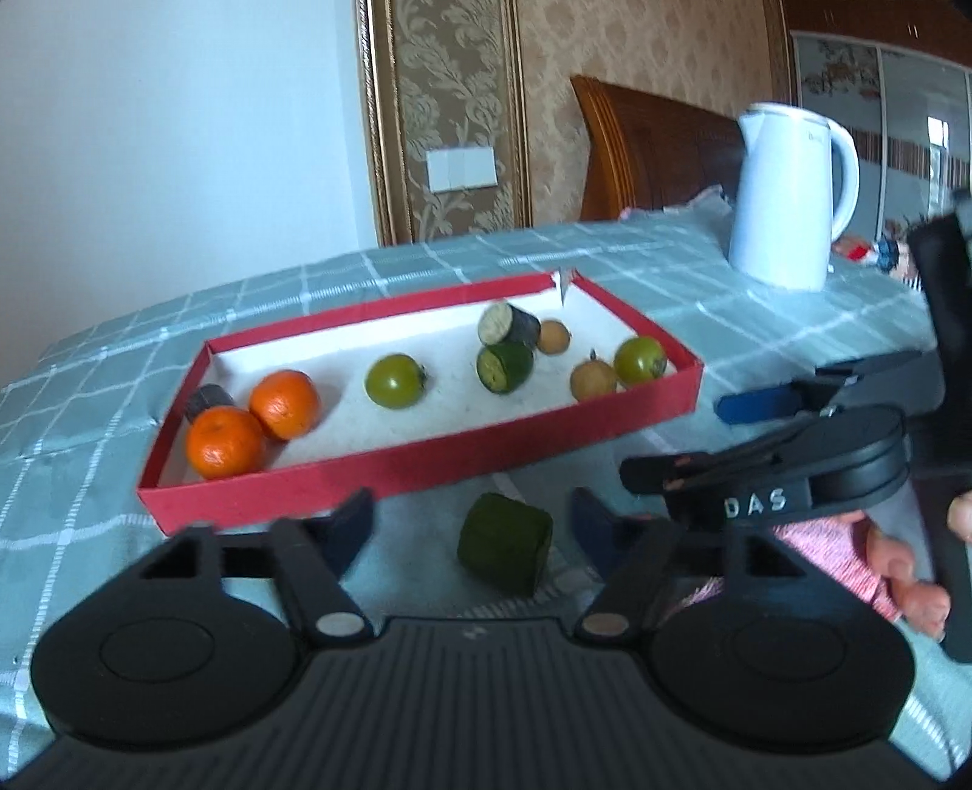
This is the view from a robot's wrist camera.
Quick check: how far is the red box near column 450, row 437 from the green tomato near column 396, row 380, in millimetres?
=> 76
